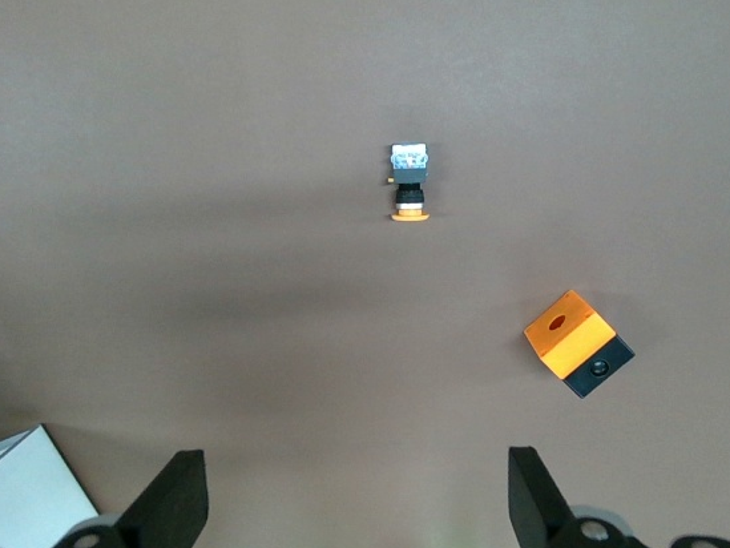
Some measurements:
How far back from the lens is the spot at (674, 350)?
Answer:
57.2 centimetres
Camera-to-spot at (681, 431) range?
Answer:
60.2 centimetres
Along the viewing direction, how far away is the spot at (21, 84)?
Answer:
53.0 centimetres
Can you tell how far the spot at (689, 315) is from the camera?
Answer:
56.0 centimetres
